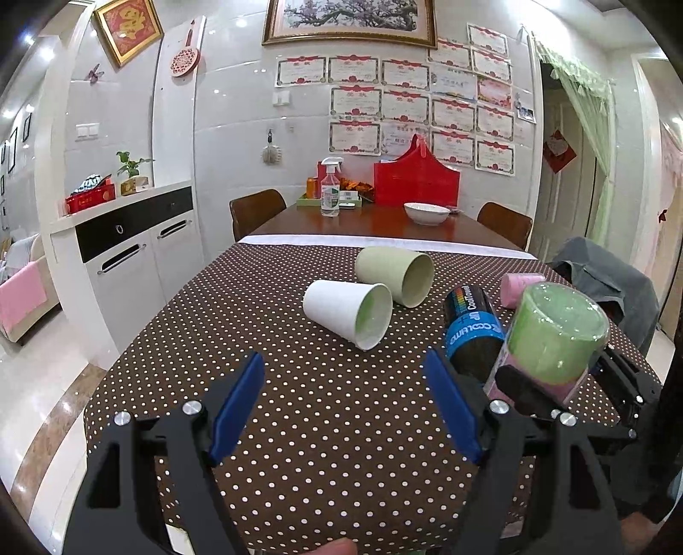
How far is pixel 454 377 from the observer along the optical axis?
9.1 centimetres

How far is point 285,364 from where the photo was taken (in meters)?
0.26

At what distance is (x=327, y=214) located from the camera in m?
0.92

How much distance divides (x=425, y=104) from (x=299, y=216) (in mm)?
961

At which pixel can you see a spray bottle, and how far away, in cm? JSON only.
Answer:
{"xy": [330, 192], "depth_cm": 88.2}

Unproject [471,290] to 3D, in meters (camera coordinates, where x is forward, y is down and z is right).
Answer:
(0.283, 0.006, 0.151)

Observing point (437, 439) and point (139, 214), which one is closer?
point (437, 439)

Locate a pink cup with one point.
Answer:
(519, 288)

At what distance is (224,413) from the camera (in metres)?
0.07

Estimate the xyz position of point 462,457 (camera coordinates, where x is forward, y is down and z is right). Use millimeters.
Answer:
(162, 137, 96)

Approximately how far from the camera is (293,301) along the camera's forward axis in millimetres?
379

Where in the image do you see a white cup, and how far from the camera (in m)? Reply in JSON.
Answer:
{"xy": [346, 308], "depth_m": 0.266}

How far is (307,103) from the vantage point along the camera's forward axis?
1149 millimetres

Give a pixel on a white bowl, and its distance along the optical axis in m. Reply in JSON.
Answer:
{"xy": [427, 211], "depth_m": 0.817}

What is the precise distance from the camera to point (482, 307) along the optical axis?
0.813 feet

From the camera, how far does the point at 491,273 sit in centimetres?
48.8

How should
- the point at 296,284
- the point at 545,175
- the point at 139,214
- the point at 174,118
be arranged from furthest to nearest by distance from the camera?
the point at 545,175 > the point at 174,118 > the point at 139,214 > the point at 296,284

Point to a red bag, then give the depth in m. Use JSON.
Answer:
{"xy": [416, 179], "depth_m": 1.131}

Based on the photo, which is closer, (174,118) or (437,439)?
(437,439)

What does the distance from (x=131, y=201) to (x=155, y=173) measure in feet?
2.06

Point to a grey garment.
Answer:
[598,278]

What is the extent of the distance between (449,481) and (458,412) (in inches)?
4.98

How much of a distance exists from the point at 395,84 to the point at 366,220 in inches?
35.64
